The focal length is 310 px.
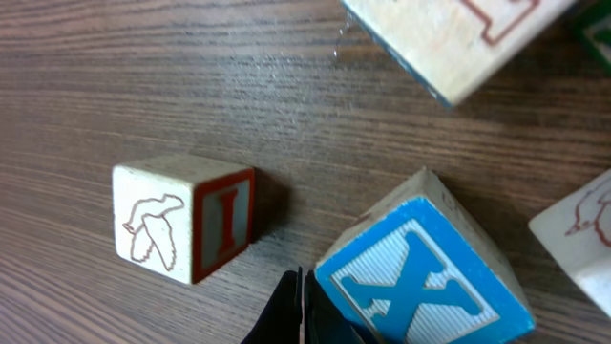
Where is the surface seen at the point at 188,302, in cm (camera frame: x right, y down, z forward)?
(-4.8, 5.5, 12.9)

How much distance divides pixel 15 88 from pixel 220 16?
13.0 centimetres

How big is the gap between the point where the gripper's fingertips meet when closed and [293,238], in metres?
0.015

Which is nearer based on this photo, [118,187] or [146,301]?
[118,187]

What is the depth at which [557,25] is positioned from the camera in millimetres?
67

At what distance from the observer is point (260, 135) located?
0.335 ft

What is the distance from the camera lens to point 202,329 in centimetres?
12.8

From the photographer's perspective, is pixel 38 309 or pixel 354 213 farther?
pixel 38 309

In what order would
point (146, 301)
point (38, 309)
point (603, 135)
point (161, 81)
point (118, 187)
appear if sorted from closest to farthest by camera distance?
1. point (603, 135)
2. point (118, 187)
3. point (161, 81)
4. point (146, 301)
5. point (38, 309)

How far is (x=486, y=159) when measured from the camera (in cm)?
7.7

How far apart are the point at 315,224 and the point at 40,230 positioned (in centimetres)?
16.3

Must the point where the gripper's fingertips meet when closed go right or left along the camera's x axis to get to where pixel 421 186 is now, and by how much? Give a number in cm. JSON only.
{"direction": "right", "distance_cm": 2.4}

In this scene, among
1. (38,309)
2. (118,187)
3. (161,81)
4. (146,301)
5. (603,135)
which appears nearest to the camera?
(603,135)

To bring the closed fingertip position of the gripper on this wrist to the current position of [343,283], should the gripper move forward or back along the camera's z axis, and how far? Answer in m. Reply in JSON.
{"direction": "back", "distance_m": 0.030}

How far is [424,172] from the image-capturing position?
0.076m

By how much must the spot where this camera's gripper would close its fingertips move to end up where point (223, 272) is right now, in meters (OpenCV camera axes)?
(-0.030, 0.004, 0.024)

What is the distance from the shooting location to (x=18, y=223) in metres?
0.176

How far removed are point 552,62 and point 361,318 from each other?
0.070m

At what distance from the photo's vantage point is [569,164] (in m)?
0.070

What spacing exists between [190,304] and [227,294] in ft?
0.071

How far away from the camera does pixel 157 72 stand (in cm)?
11.6

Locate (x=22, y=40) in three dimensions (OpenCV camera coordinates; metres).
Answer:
(-0.133, -0.062, 0.146)

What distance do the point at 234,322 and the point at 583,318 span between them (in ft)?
0.353

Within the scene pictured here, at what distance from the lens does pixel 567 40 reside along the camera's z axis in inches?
2.63

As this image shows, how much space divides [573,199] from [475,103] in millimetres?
29

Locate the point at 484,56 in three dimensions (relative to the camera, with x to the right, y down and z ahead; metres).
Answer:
(0.028, -0.018, 0.048)
